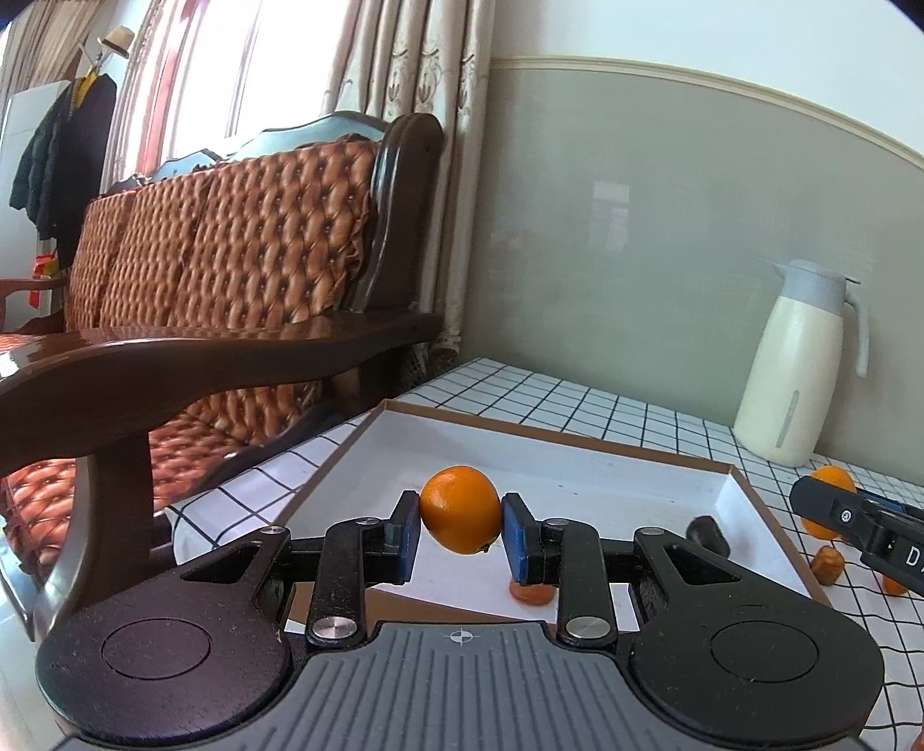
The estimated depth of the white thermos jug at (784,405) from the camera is 0.441 meters.
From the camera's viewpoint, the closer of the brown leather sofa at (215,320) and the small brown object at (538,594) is the small brown object.
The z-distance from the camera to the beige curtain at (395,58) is 0.596 meters.
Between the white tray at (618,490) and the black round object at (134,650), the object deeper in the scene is the white tray.
